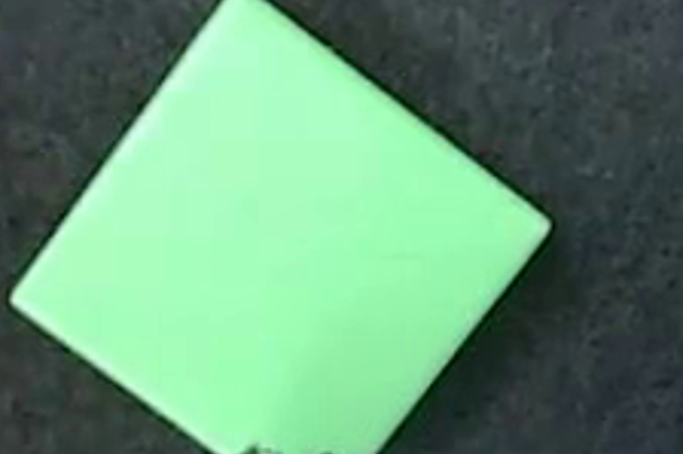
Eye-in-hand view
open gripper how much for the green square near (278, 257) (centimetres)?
3.5 centimetres

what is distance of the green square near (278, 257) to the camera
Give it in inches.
4.8 inches

